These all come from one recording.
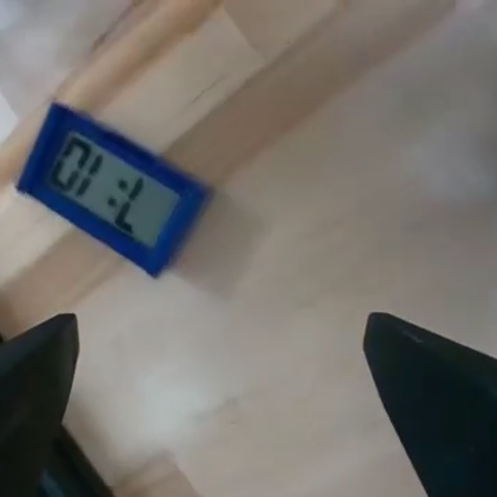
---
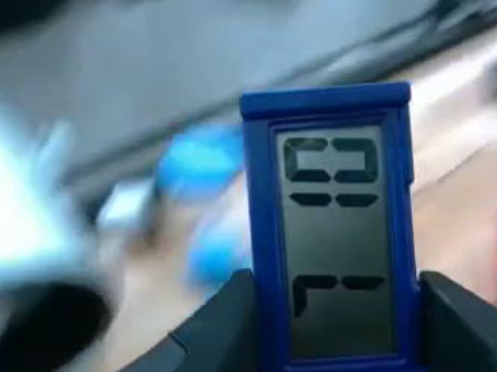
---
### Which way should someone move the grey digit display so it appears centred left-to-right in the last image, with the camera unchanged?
left

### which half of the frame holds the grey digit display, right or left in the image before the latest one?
left

